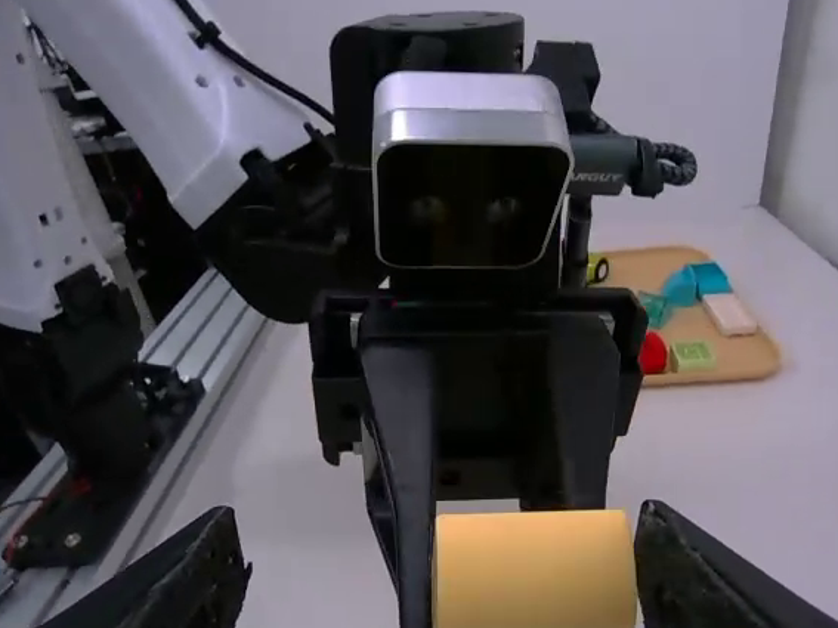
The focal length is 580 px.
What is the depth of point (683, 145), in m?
0.773
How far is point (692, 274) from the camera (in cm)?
62.9
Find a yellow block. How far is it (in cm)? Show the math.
Position in the image: (532, 587)
Edges: (435, 591), (634, 591)
Size in the image = 634 - 435 = 199 px
True size ≈ 3.2 cm
Depth = focal length * true size / size in the image = 580 * 3.2 / 199 = 9.3 cm
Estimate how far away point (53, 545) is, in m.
0.394
